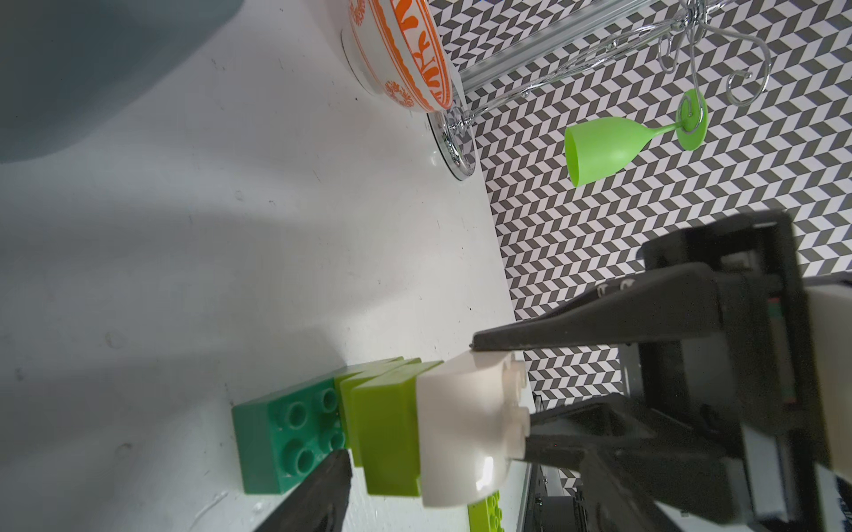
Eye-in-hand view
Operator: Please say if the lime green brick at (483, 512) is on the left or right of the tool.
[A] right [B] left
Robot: [A] right
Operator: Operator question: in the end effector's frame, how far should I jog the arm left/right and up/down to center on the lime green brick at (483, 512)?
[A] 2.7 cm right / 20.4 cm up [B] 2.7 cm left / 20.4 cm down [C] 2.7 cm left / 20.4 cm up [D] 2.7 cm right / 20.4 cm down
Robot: [D] 2.7 cm right / 20.4 cm down
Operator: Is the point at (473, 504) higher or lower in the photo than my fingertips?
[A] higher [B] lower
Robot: [B] lower
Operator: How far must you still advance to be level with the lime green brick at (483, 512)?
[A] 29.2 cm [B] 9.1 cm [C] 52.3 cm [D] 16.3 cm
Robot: [B] 9.1 cm
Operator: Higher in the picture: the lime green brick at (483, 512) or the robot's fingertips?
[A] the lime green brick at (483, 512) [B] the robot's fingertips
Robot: [B] the robot's fingertips
